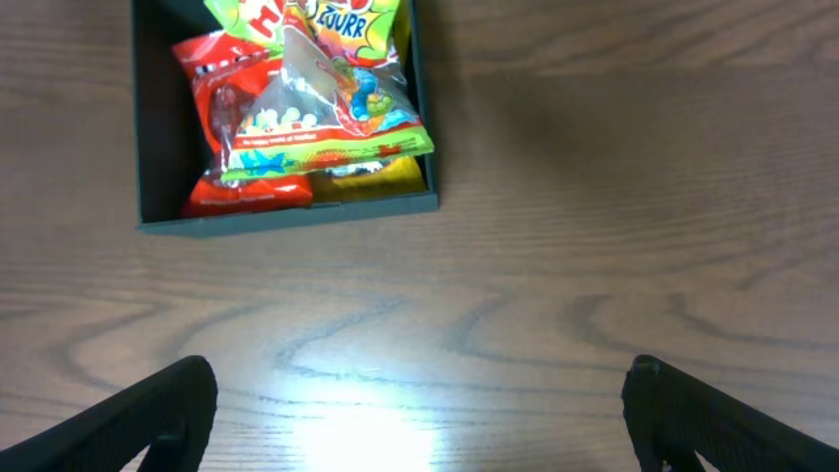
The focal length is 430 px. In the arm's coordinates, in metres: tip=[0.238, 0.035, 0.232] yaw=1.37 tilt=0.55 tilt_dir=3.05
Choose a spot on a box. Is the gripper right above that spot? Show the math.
Box: at (167, 20)
Where the gripper would land: (435, 314)
Offset right in the picture ≈ -0.207 m
Offset up in the picture ≈ 0.223 m
Picture right, in the arm's axes = (cos(yaw), sin(yaw)) = (cos(1.37), sin(1.37)) = (0.199, 0.980)
Picture up, in the arm's axes = (-sin(yaw), cos(yaw)) = (-0.980, 0.199)
Move = offset right × picture right + offset up × picture up = -0.207 × (0.199, 0.980) + 0.223 × (-0.980, 0.199) = (-0.260, -0.158) m
Target = tip + move = (0.238, 0.035) + (-0.260, -0.158) = (-0.022, -0.123) m
Length of the move = √((-0.260)² + (-0.158)²) = 0.304 m
Lined up (within 0.02 m)? 0.304 ≥ 0.02, so no
